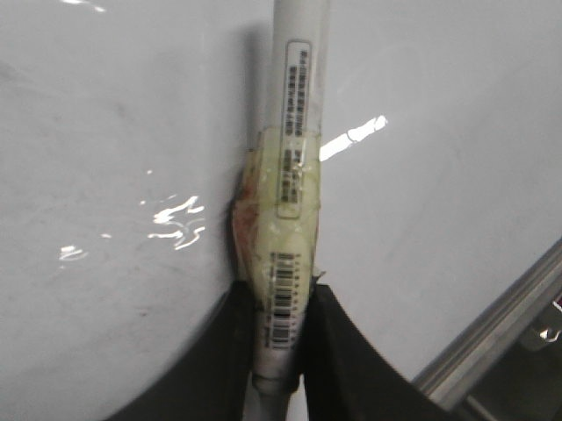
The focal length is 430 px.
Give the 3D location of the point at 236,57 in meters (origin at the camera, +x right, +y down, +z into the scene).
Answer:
(-0.012, -0.036, 0.116)

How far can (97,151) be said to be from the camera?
10.0 centimetres

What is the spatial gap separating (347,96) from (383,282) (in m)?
0.065

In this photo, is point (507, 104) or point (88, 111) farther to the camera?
point (507, 104)

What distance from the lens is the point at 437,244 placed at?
0.542ft

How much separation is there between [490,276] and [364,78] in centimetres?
10.0

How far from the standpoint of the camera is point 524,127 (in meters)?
0.201

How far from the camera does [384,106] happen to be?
151mm

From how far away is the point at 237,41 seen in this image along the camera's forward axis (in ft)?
0.382

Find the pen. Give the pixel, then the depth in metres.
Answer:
[294, 175], 0.101 metres

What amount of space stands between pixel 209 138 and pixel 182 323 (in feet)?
0.158

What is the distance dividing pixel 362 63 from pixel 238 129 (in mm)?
54

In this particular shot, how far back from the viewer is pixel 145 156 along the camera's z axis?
0.346ft

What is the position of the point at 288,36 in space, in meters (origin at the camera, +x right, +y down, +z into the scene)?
(0.002, -0.035, 0.098)

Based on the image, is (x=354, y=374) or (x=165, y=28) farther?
(x=165, y=28)

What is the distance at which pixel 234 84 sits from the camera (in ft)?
0.382

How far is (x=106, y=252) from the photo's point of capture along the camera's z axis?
0.333 feet

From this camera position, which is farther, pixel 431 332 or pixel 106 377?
pixel 431 332
